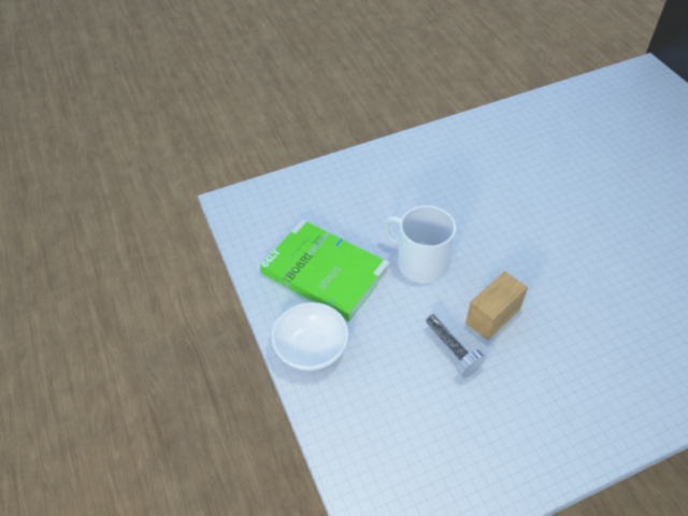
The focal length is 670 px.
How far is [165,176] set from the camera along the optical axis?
238.9 centimetres

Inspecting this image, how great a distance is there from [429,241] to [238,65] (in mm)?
1858

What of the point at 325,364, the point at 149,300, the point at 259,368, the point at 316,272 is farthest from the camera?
the point at 149,300

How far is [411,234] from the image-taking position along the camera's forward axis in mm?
1186

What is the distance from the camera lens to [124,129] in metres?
2.552

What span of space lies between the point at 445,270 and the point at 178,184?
4.767 ft

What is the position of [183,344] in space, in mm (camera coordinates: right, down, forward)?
(-469, 253, 1956)

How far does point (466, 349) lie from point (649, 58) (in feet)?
3.057

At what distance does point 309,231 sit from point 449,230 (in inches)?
9.93

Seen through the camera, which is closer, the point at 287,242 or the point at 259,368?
the point at 287,242

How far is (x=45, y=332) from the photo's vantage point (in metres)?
1.993

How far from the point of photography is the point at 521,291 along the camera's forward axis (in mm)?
1068

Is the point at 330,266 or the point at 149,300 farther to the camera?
the point at 149,300

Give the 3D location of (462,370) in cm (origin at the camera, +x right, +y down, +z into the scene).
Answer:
(18.0, 17.1, 101.7)

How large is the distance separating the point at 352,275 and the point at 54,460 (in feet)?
3.599

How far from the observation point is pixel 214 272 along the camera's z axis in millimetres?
2118

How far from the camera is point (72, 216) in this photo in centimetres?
228.0

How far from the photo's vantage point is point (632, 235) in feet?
3.985

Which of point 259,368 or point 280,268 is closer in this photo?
point 280,268

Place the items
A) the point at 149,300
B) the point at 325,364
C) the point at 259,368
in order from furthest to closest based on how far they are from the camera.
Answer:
the point at 149,300 > the point at 259,368 > the point at 325,364

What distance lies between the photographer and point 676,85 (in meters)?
1.477

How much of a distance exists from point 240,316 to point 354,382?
1.021m

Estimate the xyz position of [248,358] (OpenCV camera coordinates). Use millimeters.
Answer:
(-273, 288, 1922)
